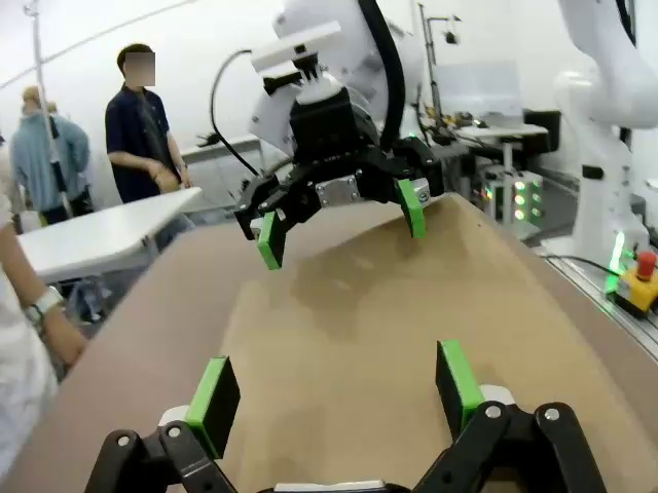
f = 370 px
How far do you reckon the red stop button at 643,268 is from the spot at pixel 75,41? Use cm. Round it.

I get 504 cm.

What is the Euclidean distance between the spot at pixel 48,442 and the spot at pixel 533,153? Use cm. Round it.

Straight line: 301 cm.

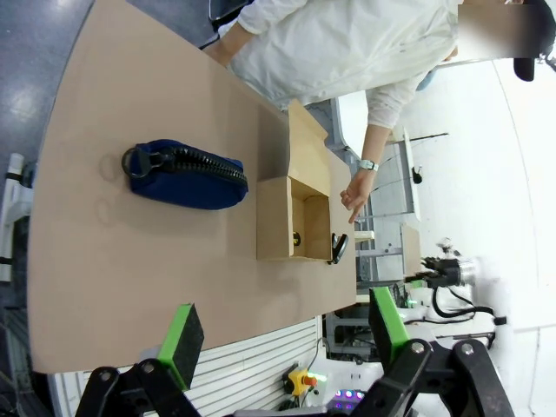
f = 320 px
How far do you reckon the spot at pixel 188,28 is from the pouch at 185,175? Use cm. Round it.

I get 173 cm.

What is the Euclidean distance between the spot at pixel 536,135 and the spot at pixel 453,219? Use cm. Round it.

Straight line: 180 cm.

